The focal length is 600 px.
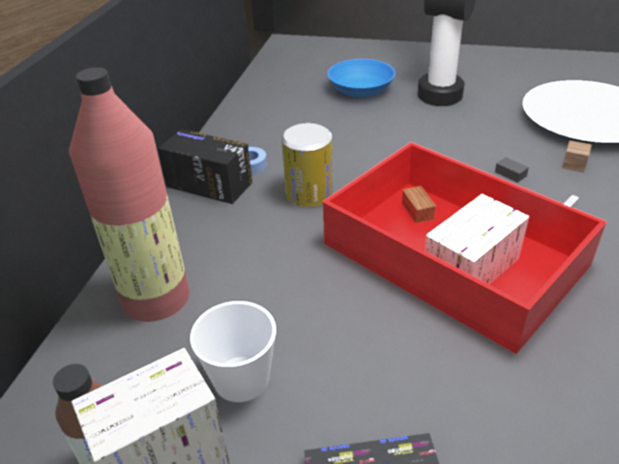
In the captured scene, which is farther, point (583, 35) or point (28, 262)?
point (583, 35)

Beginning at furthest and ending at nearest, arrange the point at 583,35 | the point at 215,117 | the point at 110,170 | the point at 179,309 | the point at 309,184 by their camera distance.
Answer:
the point at 583,35
the point at 215,117
the point at 309,184
the point at 179,309
the point at 110,170

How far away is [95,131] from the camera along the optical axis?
0.60 m

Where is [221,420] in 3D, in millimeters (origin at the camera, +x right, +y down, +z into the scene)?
(-93, 201, 637)

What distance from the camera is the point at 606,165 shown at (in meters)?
0.98

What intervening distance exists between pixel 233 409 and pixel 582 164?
0.67 metres

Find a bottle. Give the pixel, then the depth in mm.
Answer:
(128, 201), 636 mm

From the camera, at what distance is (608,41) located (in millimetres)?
3418

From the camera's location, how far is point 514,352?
0.69 metres

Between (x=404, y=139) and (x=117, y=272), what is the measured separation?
1.889ft

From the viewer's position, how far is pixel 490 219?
760 millimetres

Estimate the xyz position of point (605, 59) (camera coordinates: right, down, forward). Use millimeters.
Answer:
(638, -372, 1289)

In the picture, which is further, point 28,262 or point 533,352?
point 28,262

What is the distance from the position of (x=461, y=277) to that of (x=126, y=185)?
38.6 centimetres

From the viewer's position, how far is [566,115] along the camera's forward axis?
110.2 cm

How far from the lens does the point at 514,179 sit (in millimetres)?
952

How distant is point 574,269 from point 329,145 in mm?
367

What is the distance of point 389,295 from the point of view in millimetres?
771

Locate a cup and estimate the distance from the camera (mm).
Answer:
(235, 344), 688 mm
